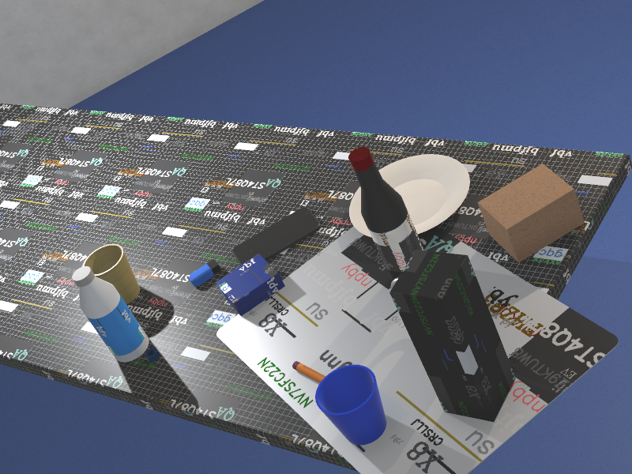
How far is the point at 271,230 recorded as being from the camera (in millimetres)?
1875

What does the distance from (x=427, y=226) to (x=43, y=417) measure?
1506mm

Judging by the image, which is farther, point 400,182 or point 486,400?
point 400,182

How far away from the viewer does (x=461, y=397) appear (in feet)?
4.675

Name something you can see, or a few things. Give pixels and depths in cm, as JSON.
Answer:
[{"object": "nut", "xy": [152, 355], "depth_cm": 176.5}]

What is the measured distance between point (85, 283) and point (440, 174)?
56.7 centimetres

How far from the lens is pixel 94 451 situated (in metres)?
2.728

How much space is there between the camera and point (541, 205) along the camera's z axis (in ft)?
5.234

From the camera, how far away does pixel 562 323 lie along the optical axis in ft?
4.948

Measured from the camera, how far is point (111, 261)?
6.221ft

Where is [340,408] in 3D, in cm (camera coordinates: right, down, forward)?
(3.2, 22.1, 150.2)

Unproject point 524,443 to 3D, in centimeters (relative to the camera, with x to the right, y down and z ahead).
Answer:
(40.9, 40.6, 229.3)

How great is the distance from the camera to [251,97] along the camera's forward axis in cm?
366.8

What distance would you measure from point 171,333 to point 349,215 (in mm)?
329

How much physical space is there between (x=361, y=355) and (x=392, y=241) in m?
0.162

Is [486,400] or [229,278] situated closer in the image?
[486,400]

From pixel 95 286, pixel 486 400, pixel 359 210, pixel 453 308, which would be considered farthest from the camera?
pixel 359 210

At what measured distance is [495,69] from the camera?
10.782ft
